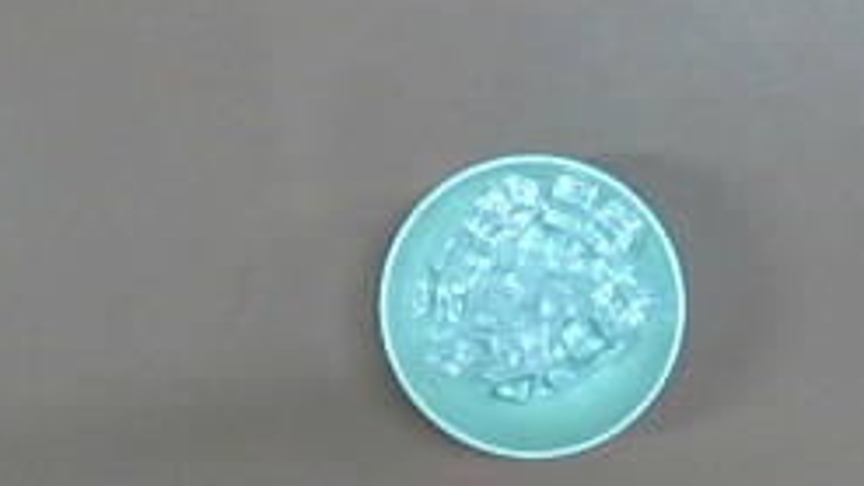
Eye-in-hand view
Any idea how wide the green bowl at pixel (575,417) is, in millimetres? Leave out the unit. 134
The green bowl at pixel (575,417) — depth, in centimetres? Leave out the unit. 61.2
